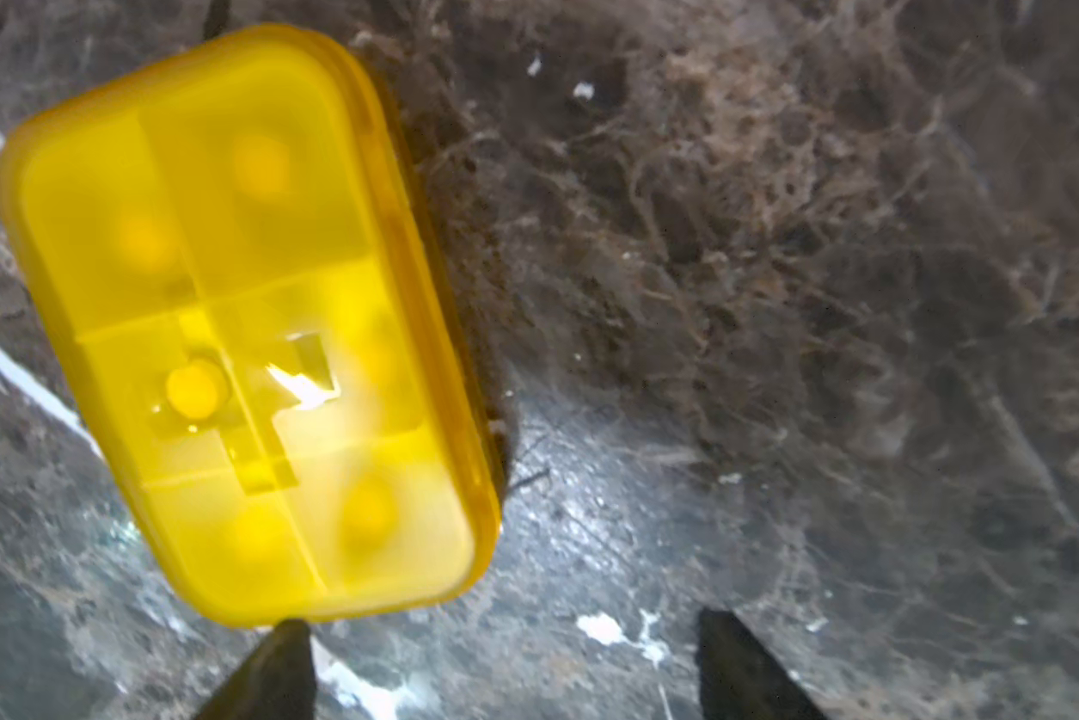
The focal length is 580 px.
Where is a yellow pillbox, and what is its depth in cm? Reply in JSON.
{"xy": [247, 323], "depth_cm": 10.0}
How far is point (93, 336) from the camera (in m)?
0.105
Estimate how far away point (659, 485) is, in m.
0.117
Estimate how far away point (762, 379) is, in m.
0.108
